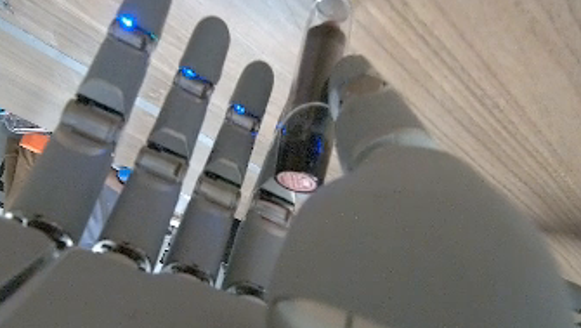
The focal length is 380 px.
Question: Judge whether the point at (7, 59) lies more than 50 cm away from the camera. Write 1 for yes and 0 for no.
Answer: 0

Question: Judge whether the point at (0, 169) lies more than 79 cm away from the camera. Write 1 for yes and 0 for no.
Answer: 1

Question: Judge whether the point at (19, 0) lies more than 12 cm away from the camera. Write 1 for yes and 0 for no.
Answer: 1

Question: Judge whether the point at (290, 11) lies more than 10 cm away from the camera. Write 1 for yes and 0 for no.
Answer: 1

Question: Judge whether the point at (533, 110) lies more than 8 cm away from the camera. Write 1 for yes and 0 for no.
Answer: 1

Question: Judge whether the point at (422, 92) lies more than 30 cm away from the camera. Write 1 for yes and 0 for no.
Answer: 0

